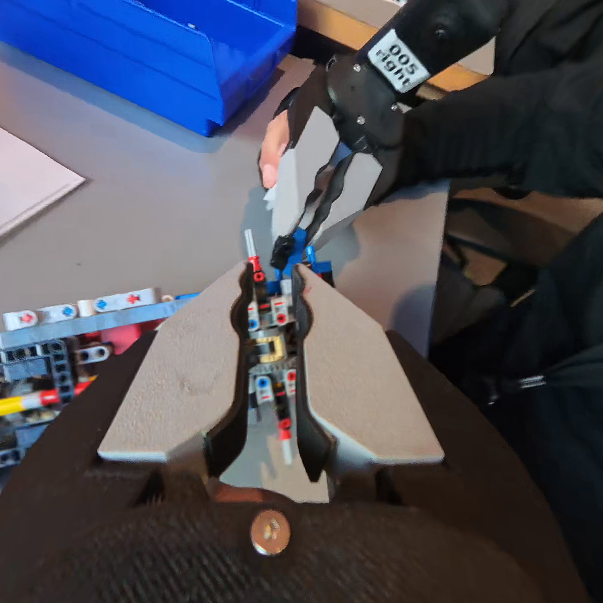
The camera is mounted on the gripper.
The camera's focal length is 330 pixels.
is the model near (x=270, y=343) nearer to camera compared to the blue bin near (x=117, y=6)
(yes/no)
Yes.
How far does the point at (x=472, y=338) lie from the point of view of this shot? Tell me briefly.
38.8 cm.
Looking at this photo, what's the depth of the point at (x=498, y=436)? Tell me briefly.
It's about 7.1 cm away.
